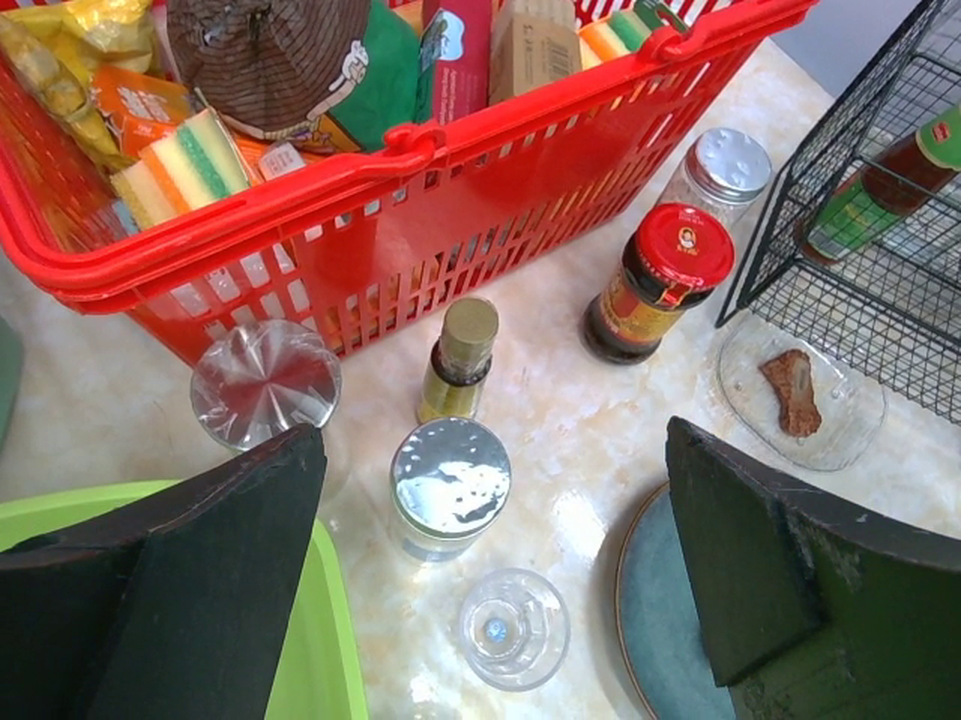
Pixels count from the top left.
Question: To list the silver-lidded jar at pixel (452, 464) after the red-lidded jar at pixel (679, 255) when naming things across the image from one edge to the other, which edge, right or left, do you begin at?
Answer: Right.

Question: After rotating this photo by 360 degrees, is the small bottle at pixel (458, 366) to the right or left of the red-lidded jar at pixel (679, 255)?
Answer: Left.

